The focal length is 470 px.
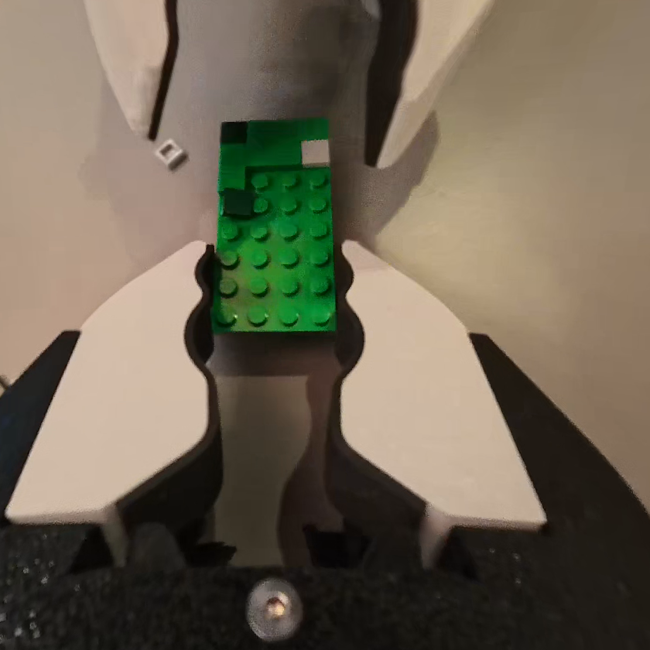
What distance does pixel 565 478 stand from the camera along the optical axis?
2.91 inches

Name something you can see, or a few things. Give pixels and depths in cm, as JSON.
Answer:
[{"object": "grey table", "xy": [590, 266], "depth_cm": 14.7}, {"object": "small grey tile", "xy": [171, 154], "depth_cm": 15.4}, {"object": "green studded plate", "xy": [273, 218], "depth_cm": 12.9}, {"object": "dark green tile", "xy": [237, 202], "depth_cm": 12.6}]

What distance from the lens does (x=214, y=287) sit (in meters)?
0.123

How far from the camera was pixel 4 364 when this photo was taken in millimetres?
141

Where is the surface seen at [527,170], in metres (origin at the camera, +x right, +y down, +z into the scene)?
(0.062, -0.050, 0.152)

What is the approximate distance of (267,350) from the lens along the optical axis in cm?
14.2

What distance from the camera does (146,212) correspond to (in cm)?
15.1

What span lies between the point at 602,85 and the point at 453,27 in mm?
87

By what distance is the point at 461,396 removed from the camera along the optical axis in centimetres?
8.5

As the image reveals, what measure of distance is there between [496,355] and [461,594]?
48 millimetres

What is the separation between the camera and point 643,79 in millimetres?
158

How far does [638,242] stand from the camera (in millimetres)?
148

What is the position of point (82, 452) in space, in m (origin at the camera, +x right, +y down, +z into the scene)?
(-0.037, 0.018, 0.068)
